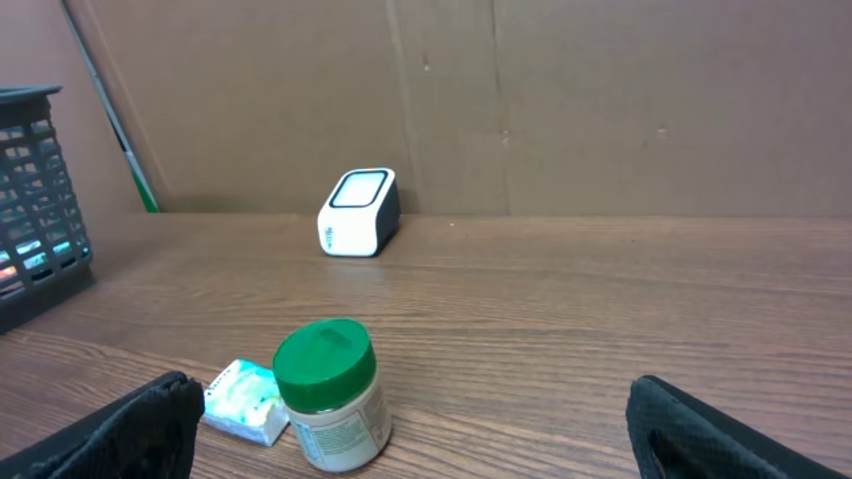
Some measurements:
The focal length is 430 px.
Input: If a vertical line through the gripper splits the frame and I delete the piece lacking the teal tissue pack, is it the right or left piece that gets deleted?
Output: Right
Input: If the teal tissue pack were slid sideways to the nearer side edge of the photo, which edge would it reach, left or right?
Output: Left
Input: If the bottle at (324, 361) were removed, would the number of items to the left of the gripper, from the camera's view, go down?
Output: Yes
